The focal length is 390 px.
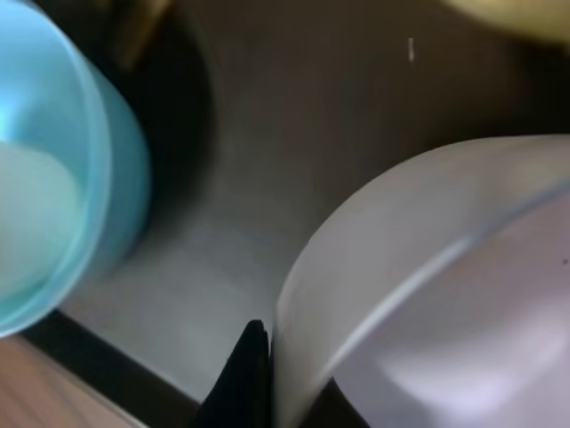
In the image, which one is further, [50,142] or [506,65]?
[50,142]

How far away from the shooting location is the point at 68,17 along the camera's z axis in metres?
0.18

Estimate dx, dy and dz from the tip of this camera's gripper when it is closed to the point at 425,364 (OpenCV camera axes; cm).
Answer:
(4.7, 1.1, 2.4)

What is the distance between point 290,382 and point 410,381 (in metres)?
0.07

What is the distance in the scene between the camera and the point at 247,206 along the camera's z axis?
0.16m

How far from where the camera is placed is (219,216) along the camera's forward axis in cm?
16.2

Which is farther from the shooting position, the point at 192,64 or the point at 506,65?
the point at 192,64

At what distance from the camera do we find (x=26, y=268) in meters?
0.12

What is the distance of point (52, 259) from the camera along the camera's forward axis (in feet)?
0.41

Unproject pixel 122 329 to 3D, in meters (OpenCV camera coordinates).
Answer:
(-0.074, 0.053, 0.171)

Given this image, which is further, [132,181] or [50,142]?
[50,142]

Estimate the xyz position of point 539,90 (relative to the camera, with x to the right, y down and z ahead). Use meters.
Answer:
(0.090, -0.043, 0.139)

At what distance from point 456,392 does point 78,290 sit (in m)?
0.16

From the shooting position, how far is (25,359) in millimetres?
183

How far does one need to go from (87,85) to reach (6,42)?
0.04 m

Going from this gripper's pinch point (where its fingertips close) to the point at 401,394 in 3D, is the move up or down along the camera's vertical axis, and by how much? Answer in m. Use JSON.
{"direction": "down", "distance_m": 0.021}

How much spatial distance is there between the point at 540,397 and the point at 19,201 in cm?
17.1

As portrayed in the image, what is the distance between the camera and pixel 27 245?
0.12 m

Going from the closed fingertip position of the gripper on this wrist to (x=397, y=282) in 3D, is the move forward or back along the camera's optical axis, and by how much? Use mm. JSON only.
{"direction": "back", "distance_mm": 31}

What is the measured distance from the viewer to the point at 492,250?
0.11 m

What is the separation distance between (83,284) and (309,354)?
0.478ft

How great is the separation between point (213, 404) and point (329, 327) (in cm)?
2.3

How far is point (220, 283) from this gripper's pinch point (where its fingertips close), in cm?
7.1

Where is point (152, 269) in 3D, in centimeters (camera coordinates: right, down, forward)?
(-5.9, 2.4, 16.8)

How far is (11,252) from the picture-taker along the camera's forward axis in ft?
0.37
